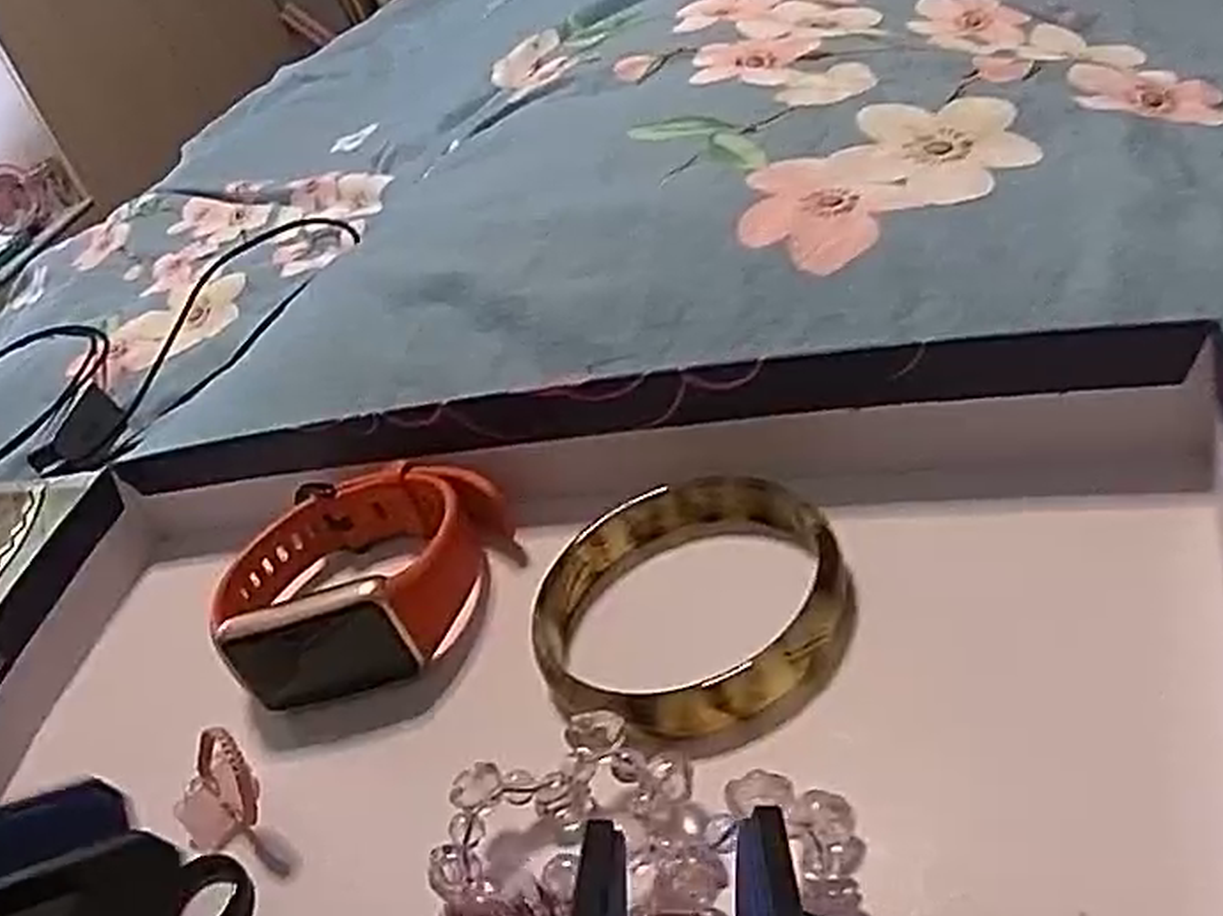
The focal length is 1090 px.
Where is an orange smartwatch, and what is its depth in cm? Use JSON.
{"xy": [330, 642], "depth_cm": 22.0}
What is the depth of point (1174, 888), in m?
0.143
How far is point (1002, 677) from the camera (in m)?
0.180
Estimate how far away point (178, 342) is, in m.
0.739
